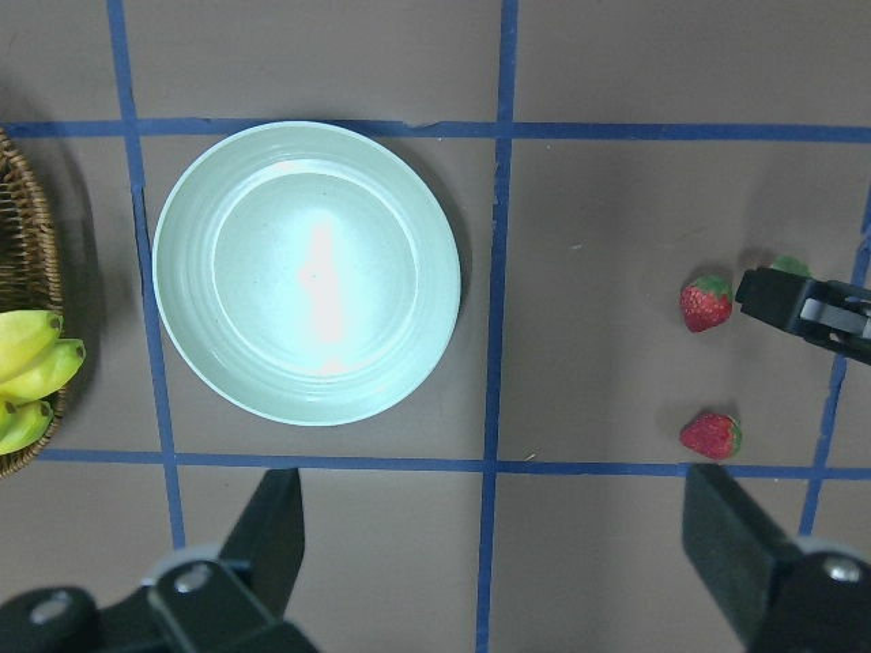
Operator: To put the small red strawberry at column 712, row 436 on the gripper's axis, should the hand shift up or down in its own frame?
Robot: down
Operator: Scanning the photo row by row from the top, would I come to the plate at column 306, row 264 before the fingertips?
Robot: yes
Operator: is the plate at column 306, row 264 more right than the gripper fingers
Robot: no
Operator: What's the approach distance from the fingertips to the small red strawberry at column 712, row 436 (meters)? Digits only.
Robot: 0.266
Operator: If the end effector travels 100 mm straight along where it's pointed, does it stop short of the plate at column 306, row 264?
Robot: yes
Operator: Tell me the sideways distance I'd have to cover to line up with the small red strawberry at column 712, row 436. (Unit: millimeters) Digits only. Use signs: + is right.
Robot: 164
